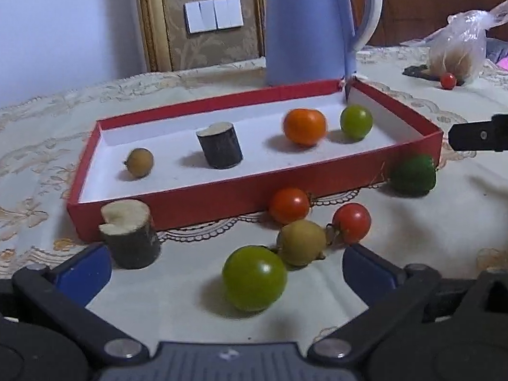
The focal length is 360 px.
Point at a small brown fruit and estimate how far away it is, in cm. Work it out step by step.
Location: (138, 164)
Edges: (129, 172), (150, 152)
Size in pixels = sqrt((150 - 129)^2 + (172 - 152)^2) = 29 px
Real size: about 2.6 cm
Depth = focal length * real size / size in pixels = 360 * 2.6 / 29 = 32.3 cm
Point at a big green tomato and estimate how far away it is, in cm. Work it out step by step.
Location: (253, 271)
Edges: (229, 301), (276, 254)
Size in pixels = sqrt((276 - 229)^2 + (301 - 254)^2) = 66 px
Real size: about 3.4 cm
Depth = focal length * real size / size in pixels = 360 * 3.4 / 66 = 18.5 cm
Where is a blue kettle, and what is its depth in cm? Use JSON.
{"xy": [314, 40], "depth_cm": 48.5}
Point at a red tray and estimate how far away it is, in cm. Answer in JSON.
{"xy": [184, 191], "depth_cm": 23.6}
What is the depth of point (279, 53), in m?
0.522
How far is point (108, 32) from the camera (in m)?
0.948
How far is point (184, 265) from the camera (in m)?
0.217
